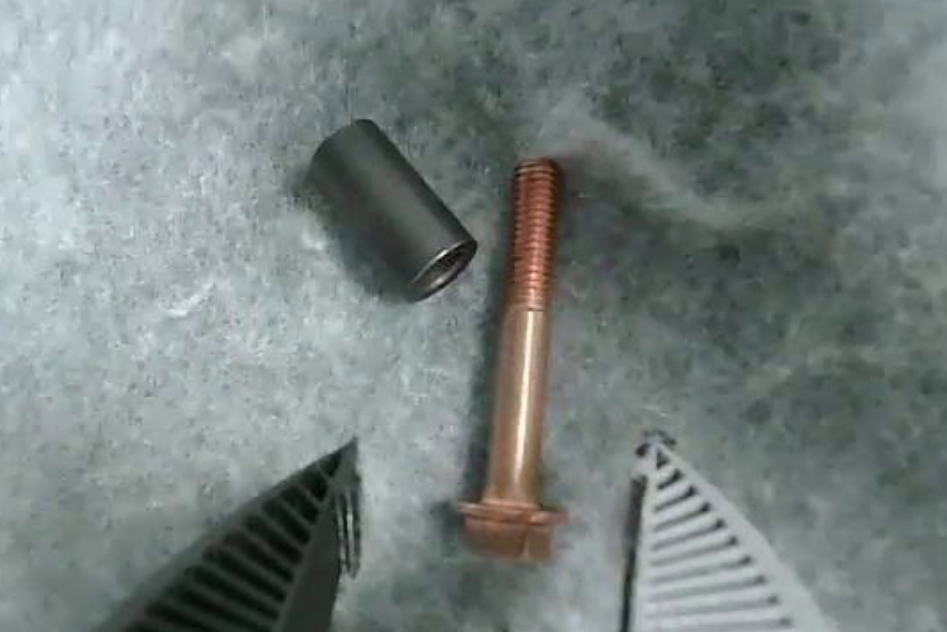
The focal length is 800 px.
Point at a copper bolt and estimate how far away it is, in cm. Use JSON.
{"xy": [520, 360], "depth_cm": 14.8}
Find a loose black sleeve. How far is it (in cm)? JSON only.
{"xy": [396, 234], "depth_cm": 15.1}
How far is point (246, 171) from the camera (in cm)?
17.4
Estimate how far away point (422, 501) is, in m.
0.158
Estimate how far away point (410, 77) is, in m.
0.165
